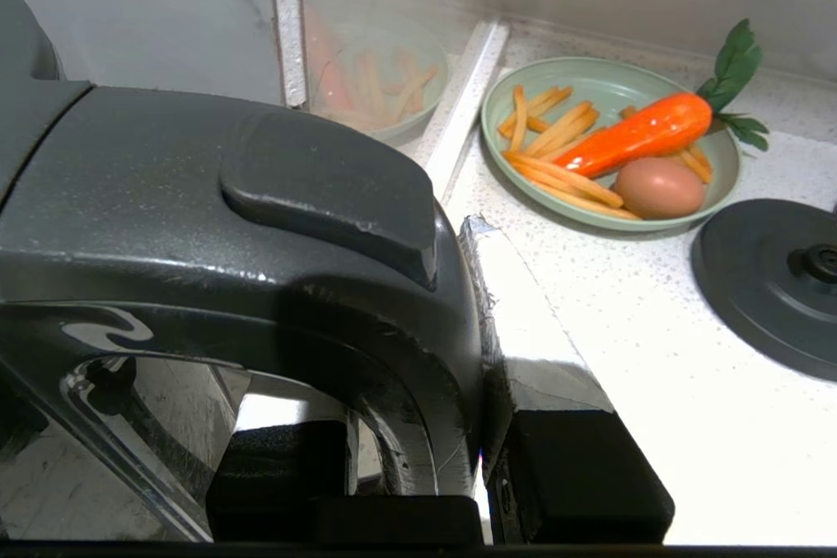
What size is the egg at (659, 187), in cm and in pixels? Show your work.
True size ≈ 4.4 cm
Opposite edges: (658, 157), (661, 219)
Apparent size = √((661 − 658)² + (219 − 157)²) = 62 px
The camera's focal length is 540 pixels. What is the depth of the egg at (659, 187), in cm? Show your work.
Distance from the camera = focal length × true size / apparent size = 540 × 4.4 / 62 = 38.3 cm
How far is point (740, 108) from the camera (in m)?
0.456
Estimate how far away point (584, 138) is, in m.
0.419
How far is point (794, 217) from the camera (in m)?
0.379
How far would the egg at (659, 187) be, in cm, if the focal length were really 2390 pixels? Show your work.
Distance from the camera = focal length × true size / apparent size = 2390 × 4.4 / 62 = 169.6 cm
